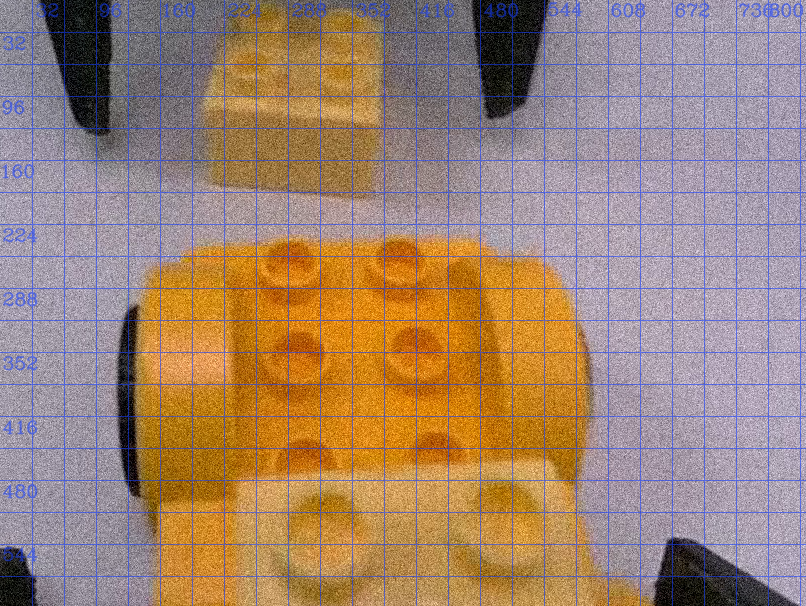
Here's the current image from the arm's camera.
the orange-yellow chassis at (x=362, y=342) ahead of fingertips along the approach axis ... 26 mm
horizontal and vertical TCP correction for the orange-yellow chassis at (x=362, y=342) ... right 2 mm / up 20 mm
